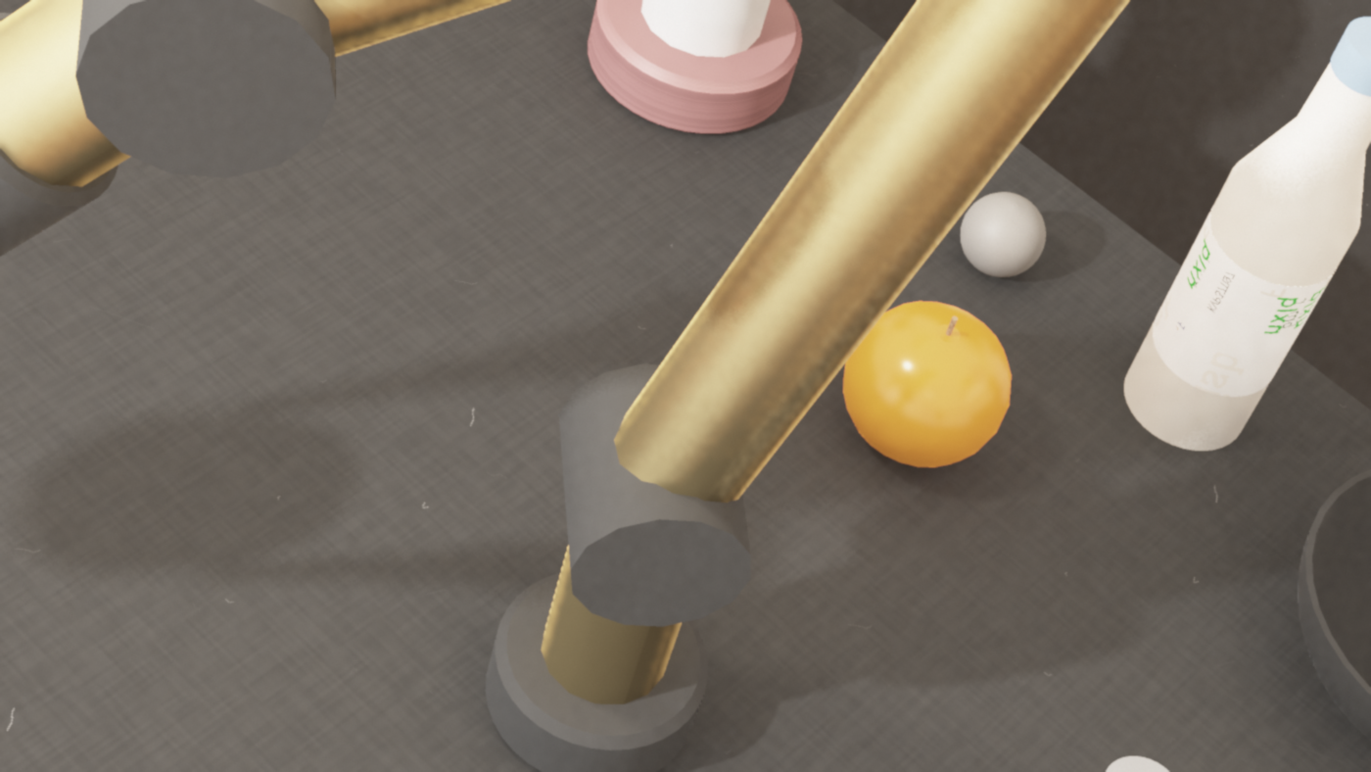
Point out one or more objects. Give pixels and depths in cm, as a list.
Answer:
- ball (1003, 234): 118.1 cm

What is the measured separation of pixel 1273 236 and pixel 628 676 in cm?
34.4

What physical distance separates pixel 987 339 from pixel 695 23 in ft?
0.761

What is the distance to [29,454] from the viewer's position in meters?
1.027

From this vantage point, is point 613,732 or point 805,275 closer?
point 805,275

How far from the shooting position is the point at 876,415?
3.554 ft

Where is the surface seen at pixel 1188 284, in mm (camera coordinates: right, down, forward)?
(226, -46, 1112)

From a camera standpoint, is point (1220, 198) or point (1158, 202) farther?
point (1158, 202)

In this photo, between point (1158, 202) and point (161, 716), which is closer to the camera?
point (161, 716)

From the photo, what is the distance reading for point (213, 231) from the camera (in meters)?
1.127

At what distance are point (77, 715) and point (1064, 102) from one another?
980 millimetres

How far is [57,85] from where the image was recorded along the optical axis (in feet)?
2.155

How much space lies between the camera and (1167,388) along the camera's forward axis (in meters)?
1.144

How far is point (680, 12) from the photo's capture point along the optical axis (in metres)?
1.204

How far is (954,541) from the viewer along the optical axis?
3.600ft

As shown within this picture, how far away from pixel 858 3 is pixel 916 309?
76.9 cm

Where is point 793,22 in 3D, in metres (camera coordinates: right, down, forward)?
(0.055, -0.184, 1.251)

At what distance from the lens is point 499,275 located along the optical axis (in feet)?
3.758
